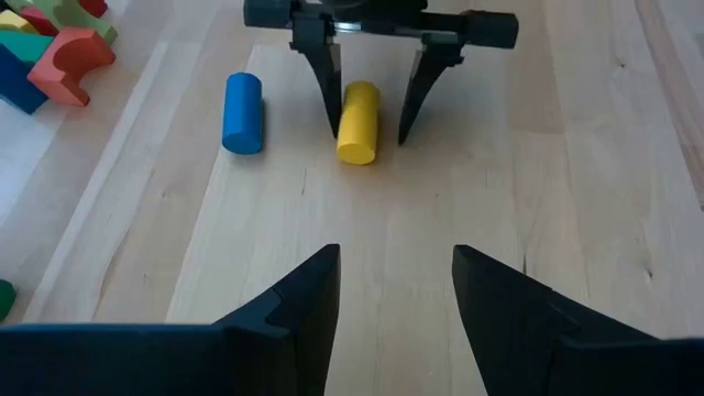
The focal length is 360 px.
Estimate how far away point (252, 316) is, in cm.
6.3
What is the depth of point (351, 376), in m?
0.219
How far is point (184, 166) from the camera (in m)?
0.281
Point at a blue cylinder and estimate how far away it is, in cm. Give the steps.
Pixel: (243, 112)
Edge pixels: (243, 73), (243, 154)
Apparent size = 154 - 73 = 81 px
Actual size: about 6.6 cm
Distance = focal length * actual size / apparent size = 360 * 6.6 / 81 = 29.3 cm
